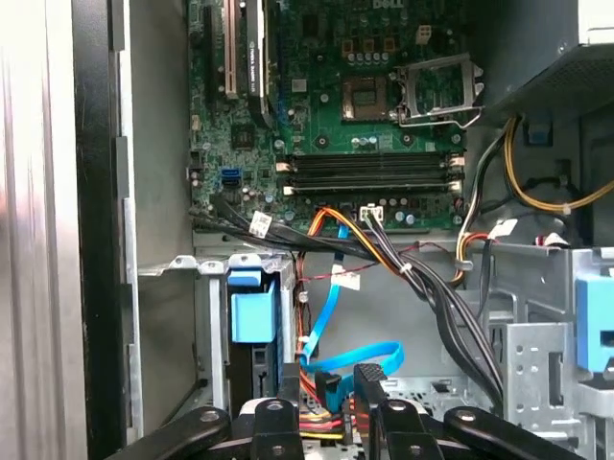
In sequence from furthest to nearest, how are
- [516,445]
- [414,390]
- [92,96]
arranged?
[414,390] → [92,96] → [516,445]

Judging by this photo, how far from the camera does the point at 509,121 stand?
32.1 centimetres

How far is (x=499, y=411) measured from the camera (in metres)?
0.223

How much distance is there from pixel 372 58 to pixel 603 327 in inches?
10.46

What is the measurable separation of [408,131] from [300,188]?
0.109 m

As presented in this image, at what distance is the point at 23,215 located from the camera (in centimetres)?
37.4

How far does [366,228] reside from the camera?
31.2cm

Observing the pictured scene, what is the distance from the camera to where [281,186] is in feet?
1.106

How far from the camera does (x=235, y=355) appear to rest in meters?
0.210

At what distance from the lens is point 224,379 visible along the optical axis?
0.212 meters

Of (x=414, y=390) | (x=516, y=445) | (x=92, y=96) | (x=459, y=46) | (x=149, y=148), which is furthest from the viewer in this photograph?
(x=414, y=390)

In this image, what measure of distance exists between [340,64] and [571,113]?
19.9 cm

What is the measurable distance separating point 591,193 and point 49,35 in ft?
1.738

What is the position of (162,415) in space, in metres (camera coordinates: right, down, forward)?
(-0.100, 0.127, 0.265)

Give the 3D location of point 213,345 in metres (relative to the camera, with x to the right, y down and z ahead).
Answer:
(-0.050, 0.061, 0.209)

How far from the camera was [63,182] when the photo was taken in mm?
372

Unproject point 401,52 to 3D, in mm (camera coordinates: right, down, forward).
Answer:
(85, -161, 333)

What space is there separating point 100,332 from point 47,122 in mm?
289

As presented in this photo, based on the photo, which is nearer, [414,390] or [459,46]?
[459,46]

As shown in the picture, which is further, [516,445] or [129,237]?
[129,237]

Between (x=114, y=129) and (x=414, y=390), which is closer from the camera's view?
(x=114, y=129)

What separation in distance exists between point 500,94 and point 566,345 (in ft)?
0.603

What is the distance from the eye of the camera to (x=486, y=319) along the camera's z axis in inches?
10.73
